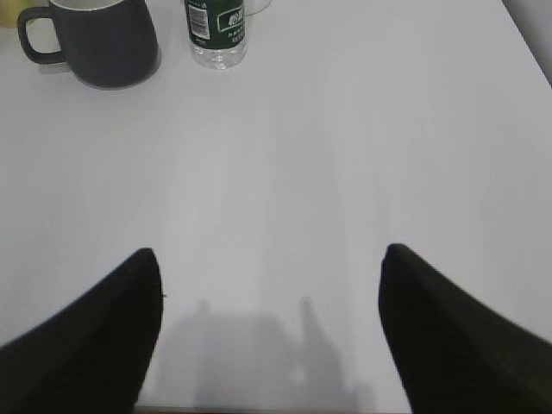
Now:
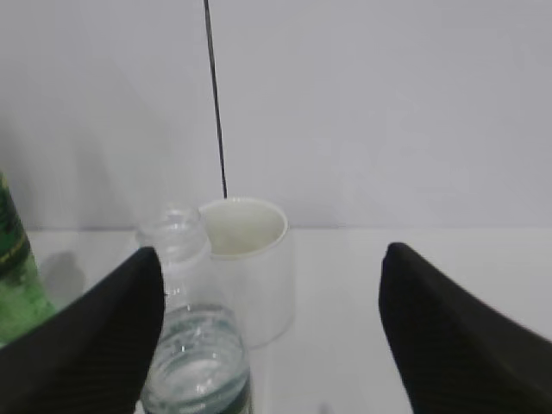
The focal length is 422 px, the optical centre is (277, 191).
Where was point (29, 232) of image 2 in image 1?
out of view
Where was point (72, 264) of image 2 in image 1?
out of view
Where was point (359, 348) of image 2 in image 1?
[311, 21]
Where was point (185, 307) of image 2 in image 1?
out of view
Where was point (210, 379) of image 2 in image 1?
out of view
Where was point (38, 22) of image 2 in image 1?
out of view
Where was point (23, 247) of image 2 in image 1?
out of view
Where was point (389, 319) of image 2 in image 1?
on the gripper
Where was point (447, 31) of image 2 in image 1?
out of view
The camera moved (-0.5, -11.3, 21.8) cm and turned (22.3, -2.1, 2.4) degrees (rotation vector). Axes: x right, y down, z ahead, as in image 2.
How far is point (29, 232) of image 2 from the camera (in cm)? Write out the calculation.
Match in image 1: out of view, so can't triangulate
Depth by eye ~ 48.1 cm
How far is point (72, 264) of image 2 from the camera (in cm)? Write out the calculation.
Match in image 1: out of view, so can't triangulate
Depth by eye ~ 42.7 cm
